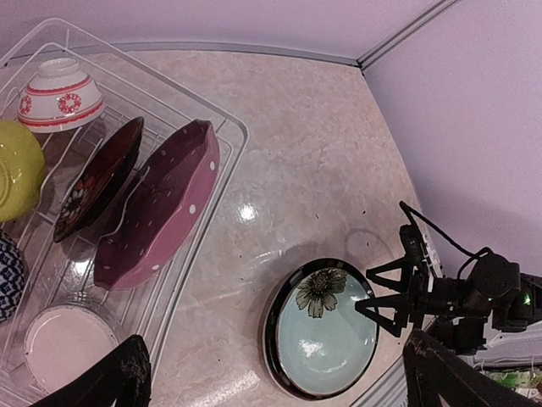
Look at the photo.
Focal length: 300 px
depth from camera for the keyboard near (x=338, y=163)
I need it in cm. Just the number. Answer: no keyboard in this image
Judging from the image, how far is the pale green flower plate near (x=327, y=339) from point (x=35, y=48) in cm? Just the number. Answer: 65.6
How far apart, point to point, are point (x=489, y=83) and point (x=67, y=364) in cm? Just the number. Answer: 89.1
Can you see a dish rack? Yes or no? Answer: yes
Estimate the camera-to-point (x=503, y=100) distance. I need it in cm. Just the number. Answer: 54.5
